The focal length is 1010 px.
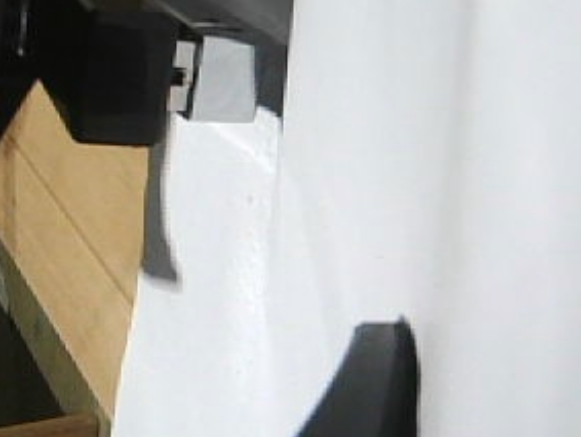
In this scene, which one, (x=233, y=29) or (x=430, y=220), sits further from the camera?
(x=233, y=29)

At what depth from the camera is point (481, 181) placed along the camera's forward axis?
0.100 meters

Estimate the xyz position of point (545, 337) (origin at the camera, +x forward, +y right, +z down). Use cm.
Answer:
(8.4, 2.1, 1.0)

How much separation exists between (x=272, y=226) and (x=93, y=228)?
5.62 inches

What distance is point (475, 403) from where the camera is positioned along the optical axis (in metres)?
0.088

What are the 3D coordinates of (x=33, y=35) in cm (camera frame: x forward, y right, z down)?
(19.9, -4.8, -3.5)

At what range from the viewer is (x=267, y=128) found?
8.49 inches

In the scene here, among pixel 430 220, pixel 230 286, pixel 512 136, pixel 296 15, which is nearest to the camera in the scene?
pixel 512 136

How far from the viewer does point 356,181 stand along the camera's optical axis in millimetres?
155

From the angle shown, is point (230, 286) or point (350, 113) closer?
point (350, 113)

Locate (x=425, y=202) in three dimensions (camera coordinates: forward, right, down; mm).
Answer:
(127, 17, -2)

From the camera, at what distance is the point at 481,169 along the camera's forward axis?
101 mm

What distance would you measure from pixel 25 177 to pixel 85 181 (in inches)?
2.18

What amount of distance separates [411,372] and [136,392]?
194 millimetres

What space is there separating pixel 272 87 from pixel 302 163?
0.105ft

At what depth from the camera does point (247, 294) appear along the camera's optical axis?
22.0 cm

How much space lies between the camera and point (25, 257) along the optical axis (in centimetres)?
38.4

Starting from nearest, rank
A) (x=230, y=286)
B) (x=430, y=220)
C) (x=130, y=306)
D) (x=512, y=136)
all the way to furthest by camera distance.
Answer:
1. (x=512, y=136)
2. (x=430, y=220)
3. (x=230, y=286)
4. (x=130, y=306)

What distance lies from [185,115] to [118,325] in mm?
134

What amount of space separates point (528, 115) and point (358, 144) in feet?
0.205

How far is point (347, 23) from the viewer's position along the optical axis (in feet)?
0.513

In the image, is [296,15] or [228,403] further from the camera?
[228,403]

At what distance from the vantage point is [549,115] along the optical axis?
0.297ft
